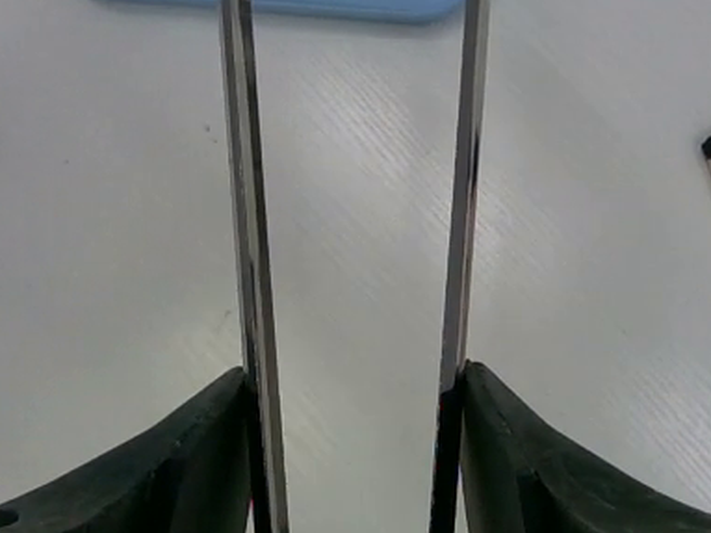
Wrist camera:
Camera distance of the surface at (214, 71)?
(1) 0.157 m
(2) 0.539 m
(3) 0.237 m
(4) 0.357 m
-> (4)
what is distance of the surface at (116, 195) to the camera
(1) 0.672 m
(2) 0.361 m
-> (2)
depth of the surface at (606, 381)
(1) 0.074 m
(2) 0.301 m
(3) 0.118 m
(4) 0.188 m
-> (2)
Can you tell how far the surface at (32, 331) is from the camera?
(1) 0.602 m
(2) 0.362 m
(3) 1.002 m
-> (2)
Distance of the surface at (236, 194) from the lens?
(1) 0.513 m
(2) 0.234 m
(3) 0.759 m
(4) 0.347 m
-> (4)
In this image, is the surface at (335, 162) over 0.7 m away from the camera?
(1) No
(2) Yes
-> (1)
